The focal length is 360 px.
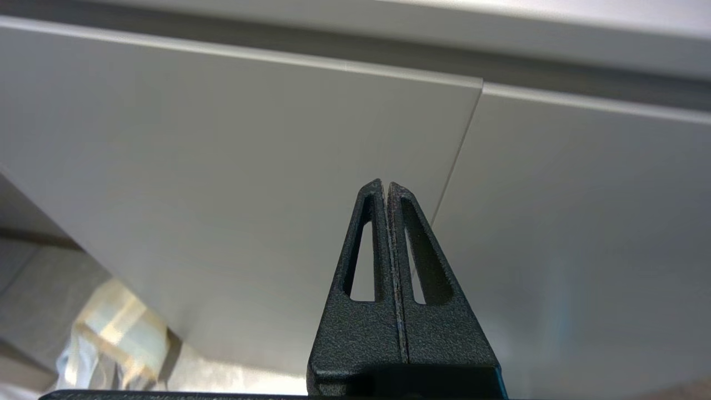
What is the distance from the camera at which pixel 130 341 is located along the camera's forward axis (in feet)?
2.67

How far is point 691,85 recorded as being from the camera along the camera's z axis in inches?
8.36

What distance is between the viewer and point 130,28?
0.829 feet

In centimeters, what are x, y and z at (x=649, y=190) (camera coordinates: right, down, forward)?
(20.6, -1.1, 25.2)

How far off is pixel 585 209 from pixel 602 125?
0.08 meters

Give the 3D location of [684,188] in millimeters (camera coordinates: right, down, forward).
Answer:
(225, -12, 245)

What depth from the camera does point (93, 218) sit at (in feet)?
1.51

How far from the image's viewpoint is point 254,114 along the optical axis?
0.892ft

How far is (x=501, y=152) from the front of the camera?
251 millimetres

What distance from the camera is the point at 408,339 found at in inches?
2.96

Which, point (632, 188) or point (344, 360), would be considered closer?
point (344, 360)

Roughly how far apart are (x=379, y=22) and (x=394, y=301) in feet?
0.64

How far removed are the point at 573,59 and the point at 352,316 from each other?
0.710 ft

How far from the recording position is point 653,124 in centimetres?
21.5

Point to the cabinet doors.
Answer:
(234, 184)

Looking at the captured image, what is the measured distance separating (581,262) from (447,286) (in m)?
0.31

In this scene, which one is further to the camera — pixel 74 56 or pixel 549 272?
pixel 549 272

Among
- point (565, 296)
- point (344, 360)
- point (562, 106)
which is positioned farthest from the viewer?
point (565, 296)
